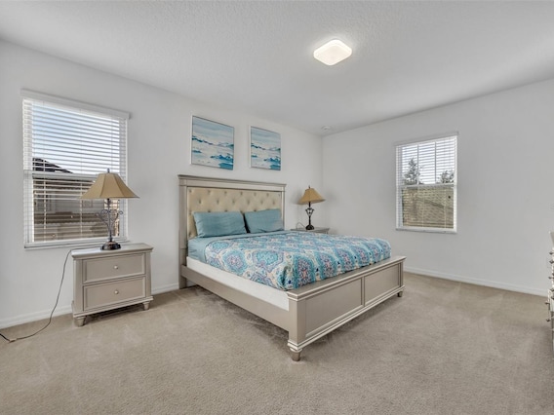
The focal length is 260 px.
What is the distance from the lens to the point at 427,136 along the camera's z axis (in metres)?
4.05

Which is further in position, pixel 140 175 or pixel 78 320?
pixel 140 175

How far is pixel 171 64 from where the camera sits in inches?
108

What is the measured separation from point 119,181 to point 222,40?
1.67m

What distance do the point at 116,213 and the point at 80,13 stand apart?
6.10 feet

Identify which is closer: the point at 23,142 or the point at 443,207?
the point at 23,142

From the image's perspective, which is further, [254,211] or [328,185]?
[328,185]

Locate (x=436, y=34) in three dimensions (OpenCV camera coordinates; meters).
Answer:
(1.37, -1.48, 2.26)

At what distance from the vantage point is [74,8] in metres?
1.96

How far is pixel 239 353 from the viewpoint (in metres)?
1.94

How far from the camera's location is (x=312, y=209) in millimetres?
5255

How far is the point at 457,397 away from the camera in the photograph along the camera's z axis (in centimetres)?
150

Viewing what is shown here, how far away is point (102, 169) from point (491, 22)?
389 cm

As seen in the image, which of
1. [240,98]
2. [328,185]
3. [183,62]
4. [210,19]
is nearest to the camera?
[210,19]

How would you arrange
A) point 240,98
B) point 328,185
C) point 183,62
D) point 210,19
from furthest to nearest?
point 328,185
point 240,98
point 183,62
point 210,19

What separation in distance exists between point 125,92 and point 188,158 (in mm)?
1025

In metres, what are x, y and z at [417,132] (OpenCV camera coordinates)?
(2.22, -1.18, 4.17)

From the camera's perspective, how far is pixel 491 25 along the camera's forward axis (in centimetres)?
216

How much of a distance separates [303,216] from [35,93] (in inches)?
164

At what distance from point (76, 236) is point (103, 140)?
3.54ft

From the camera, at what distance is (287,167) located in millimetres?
4897

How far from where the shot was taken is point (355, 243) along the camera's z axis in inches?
111

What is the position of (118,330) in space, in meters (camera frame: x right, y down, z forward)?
(-1.38, 1.08, 2.27)
